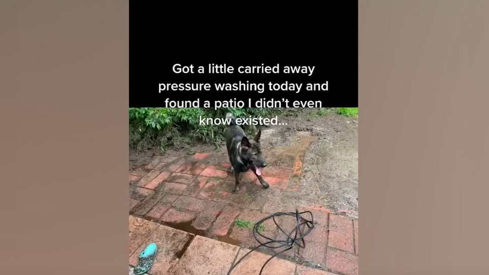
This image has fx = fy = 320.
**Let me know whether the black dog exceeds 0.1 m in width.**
Yes.

